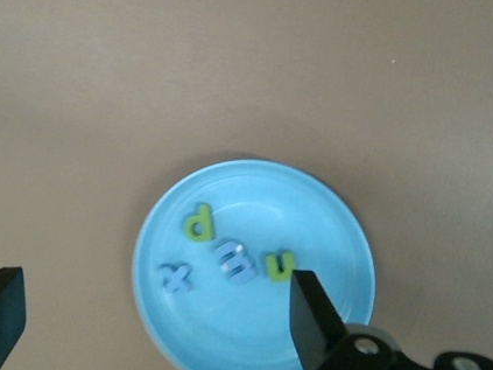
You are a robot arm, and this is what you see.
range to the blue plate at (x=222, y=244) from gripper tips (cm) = 24.5
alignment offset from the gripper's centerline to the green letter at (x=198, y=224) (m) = 0.022 right, 0.049 down
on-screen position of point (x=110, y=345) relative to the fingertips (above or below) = below
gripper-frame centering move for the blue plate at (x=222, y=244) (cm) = 4.2 right, 6.5 down
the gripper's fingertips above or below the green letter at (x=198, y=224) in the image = below
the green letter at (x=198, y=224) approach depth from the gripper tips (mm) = 237
